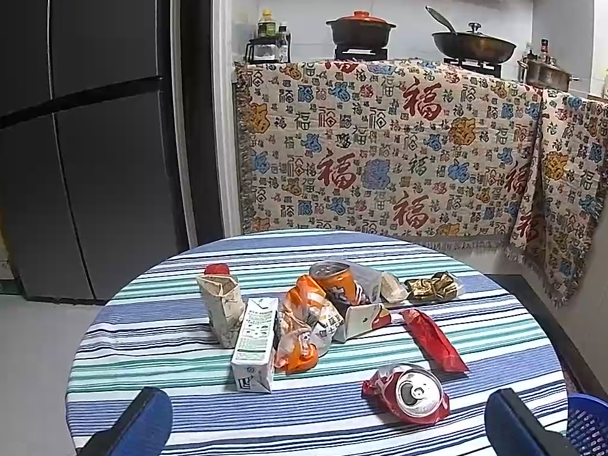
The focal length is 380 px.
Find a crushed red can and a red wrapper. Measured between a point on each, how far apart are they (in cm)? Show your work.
Crushed red can: pixel (410, 391), depth ≈ 33.9 cm
Red wrapper: pixel (430, 339), depth ≈ 43.8 cm
Gap in the image plane ≈ 5.6 cm
Depth gap = 43.8 − 33.9 = 9.9 cm
Straight-line distance = √(gap in the image plane² + depth gap²) = √(5.6² + 9.9²) = 11.4 cm
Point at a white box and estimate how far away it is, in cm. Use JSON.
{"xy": [252, 363], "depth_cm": 35.6}
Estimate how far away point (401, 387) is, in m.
0.342
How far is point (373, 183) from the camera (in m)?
1.120
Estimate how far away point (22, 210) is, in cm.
100.4
